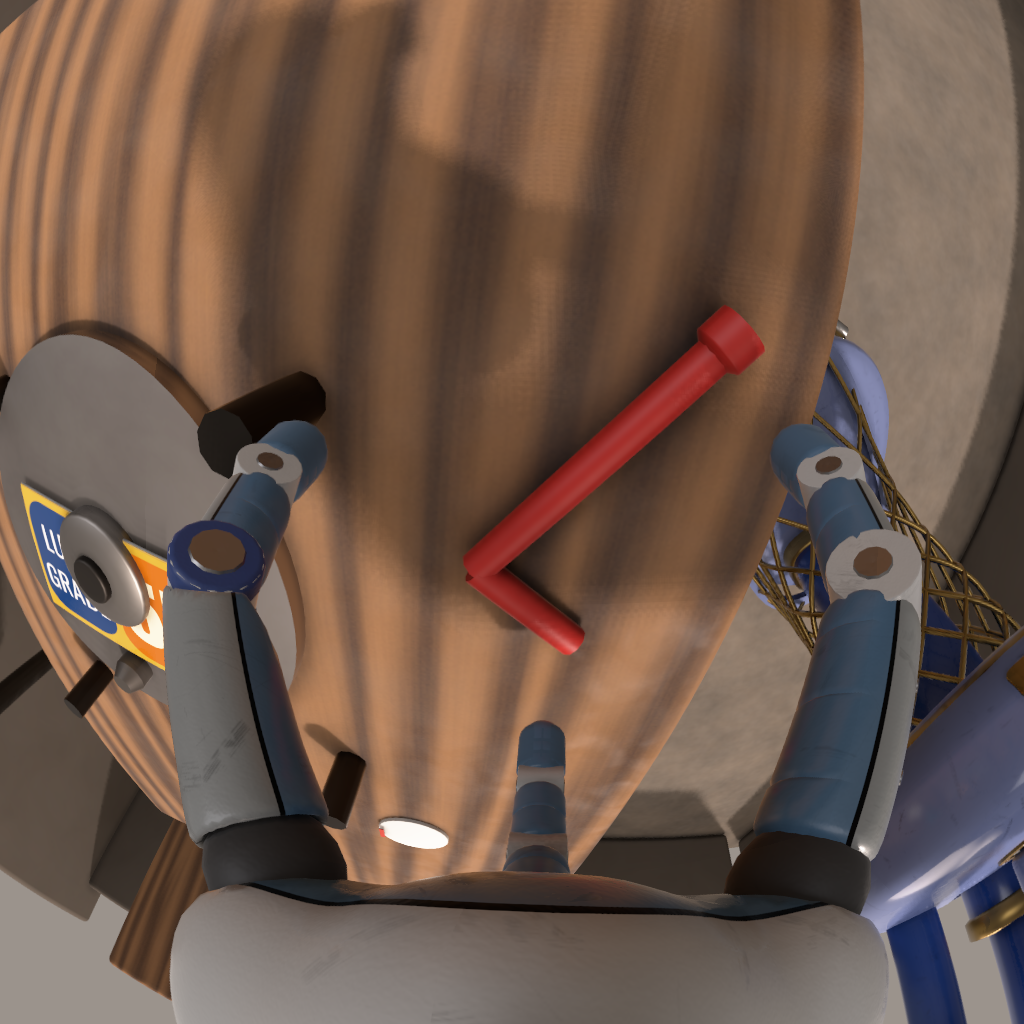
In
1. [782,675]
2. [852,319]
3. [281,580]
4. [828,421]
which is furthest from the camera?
[782,675]

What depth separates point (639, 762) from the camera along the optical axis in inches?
9.84

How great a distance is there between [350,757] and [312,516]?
0.18 m

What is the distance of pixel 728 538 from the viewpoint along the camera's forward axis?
175mm

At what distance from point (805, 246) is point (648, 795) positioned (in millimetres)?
2016

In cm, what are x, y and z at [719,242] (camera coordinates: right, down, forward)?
(6.8, -8.8, 12.5)

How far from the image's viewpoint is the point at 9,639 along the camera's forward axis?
0.90 m

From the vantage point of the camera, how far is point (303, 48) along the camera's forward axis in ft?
0.31

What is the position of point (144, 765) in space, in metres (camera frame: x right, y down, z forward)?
(-0.424, 0.292, 0.363)

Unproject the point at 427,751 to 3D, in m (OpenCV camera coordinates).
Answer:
(-0.052, 0.147, 0.257)

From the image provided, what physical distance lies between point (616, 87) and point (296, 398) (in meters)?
0.15

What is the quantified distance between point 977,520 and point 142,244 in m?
1.83

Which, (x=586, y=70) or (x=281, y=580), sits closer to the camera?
(x=586, y=70)

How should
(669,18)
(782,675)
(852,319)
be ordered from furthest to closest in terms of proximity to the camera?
(782,675)
(852,319)
(669,18)

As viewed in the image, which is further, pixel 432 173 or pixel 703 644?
pixel 703 644

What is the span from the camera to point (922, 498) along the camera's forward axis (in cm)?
94.7

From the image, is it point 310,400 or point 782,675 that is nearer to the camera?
point 310,400

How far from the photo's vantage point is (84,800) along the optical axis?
1131 millimetres

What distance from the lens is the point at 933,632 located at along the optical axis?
375 mm

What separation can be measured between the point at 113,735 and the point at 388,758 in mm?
382

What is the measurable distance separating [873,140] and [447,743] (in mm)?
1308

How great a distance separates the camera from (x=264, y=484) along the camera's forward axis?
0.289ft

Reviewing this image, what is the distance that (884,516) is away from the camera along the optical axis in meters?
0.07
